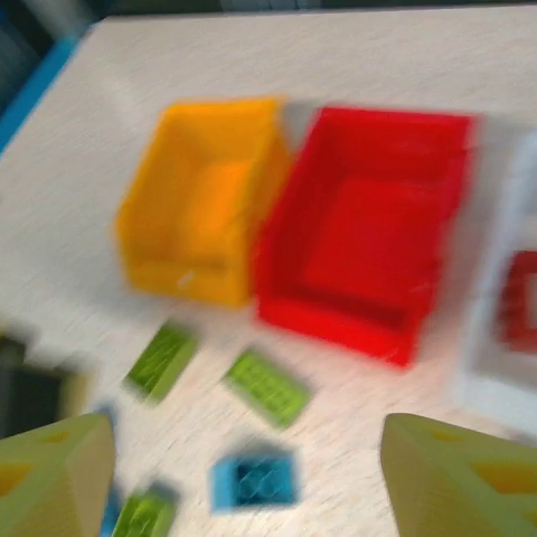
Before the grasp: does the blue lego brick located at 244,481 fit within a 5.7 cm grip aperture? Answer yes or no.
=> Yes
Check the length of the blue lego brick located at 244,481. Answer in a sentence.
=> The true length of the blue lego brick located at 244,481, not its pixel size, is 5.9 cm.
